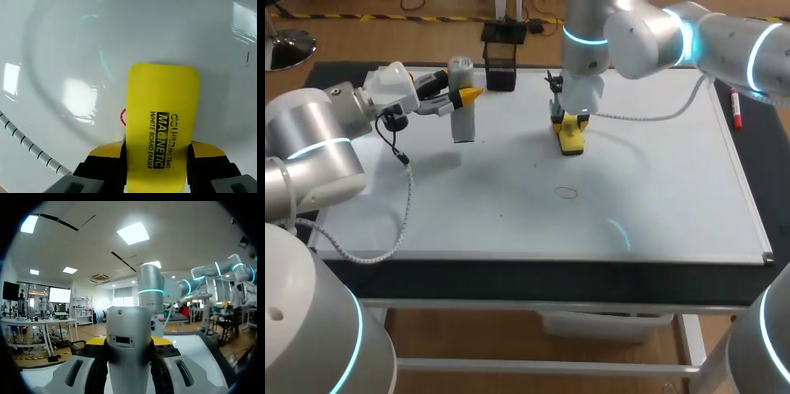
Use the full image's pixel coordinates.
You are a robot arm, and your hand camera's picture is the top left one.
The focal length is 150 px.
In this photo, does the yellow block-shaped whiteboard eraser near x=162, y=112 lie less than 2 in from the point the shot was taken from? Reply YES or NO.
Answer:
NO
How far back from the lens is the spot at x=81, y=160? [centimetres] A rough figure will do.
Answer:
14 cm
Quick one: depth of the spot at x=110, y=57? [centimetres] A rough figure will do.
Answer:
12 cm
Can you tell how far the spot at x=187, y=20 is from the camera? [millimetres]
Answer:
110 mm
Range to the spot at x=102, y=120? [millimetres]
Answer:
129 mm
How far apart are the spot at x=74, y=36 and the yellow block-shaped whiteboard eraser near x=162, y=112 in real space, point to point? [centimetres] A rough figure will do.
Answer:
11 cm
